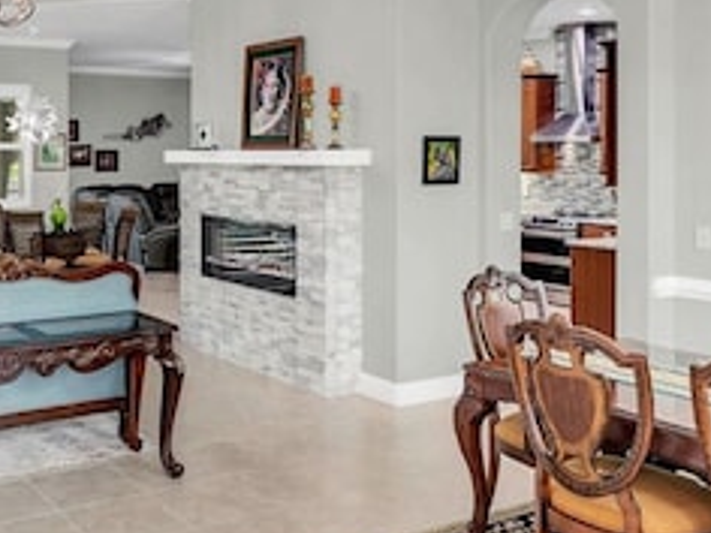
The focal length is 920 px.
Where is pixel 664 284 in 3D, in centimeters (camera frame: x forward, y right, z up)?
(533, 155, -6)

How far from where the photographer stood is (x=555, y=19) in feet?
32.5

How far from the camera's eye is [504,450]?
3694 mm

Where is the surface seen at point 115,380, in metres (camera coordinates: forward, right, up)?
(4.83, -1.27, -0.60)

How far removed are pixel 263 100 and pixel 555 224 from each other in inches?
168

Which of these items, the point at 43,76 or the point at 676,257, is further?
the point at 43,76

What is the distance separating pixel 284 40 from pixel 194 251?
6.09 feet

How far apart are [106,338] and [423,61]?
2.77 m

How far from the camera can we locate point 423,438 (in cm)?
534

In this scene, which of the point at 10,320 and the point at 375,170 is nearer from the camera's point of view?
the point at 10,320

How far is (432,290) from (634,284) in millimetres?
1230

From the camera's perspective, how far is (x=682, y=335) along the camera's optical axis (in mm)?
5388

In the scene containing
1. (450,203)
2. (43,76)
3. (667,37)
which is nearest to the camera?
(667,37)

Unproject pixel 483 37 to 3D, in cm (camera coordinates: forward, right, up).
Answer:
(612, 79, 149)

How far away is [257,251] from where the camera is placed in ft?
22.1

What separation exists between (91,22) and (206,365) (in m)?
4.09

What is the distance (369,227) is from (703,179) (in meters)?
1.88

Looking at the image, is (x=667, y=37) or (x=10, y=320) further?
(x=667, y=37)

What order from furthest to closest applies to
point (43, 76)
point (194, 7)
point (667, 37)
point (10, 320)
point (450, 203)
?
point (43, 76), point (194, 7), point (450, 203), point (667, 37), point (10, 320)

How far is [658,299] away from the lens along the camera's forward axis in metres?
5.33

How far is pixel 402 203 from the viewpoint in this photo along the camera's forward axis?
5857 millimetres

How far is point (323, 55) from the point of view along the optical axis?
6152mm

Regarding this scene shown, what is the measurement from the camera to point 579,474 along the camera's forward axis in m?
3.19
